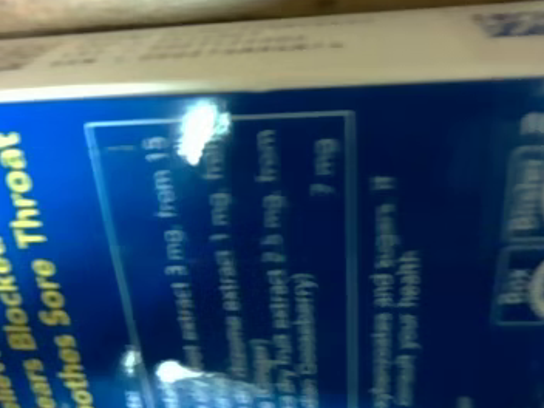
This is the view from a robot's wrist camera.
What's the z-distance of the spot at pixel 320,348 from the camera? Tell me briefly.
Answer: The camera is 0.053 m from the spot at pixel 320,348.
The spot at pixel 521,48 is how far from the camera? Tell me briefly.
Answer: Somewhere near 0.044 m.
I'd like the distance from the camera to the spot at pixel 36,251. Tell me briefly.
Answer: Roughly 0.051 m.
From the camera's point of view, is the spot at pixel 260,85 or the spot at pixel 45,33 farther away? Tell me briefly.
Answer: the spot at pixel 45,33
From the camera, how far is the spot at pixel 260,53? Tell me briefly.
Answer: 0.049 m.
